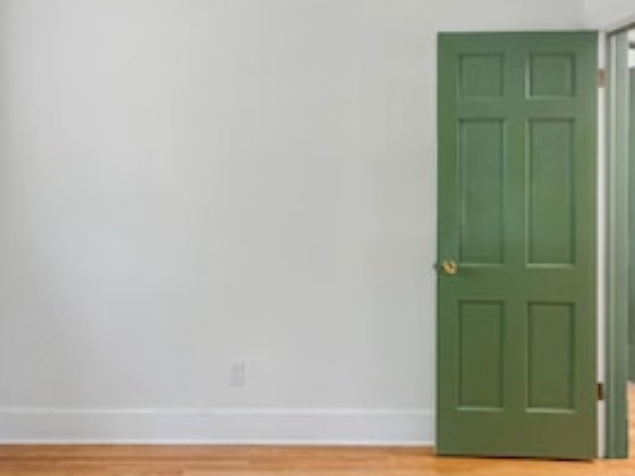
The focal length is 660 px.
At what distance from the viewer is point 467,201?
10.9ft

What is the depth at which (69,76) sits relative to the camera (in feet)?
10.8

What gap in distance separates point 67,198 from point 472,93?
6.95ft

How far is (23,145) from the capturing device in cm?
331

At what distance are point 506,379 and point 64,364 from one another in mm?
2222

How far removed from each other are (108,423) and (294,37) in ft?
7.19

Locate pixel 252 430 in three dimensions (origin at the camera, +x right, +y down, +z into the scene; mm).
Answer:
(-342, 962, 3522)

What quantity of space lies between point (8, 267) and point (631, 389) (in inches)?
152

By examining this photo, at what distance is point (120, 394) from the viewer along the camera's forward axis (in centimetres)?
348

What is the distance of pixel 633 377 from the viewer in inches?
180

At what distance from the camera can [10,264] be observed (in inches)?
133

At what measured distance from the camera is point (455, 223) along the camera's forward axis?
3336 millimetres

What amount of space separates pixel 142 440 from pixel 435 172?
2033mm

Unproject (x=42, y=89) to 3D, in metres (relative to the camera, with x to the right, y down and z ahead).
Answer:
(-1.42, -0.77, 3.28)

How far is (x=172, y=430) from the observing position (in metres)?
3.51

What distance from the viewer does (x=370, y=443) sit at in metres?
3.55

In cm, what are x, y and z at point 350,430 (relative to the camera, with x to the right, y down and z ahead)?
(16, 96, 355)

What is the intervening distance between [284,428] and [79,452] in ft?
3.35
